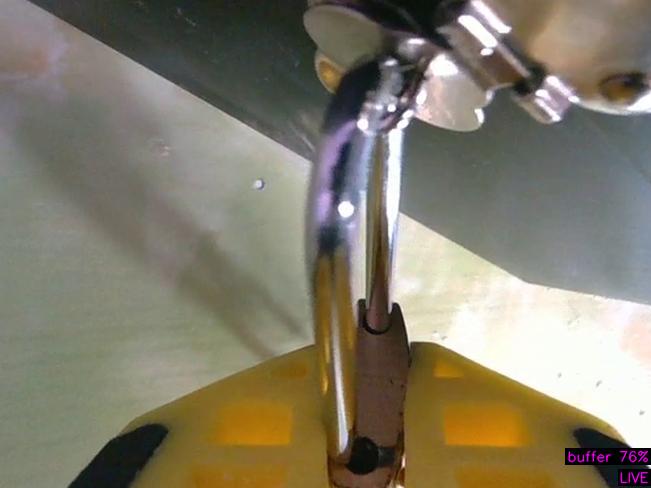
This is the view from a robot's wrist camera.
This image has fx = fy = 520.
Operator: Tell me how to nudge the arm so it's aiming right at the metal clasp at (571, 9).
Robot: Go 1.7 cm to the right and 6.4 cm up.
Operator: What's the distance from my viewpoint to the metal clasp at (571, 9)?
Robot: It's roughly 4.3 cm from the lens.
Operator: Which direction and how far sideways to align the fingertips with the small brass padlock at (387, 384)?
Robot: Close to 0.3 cm to the right.
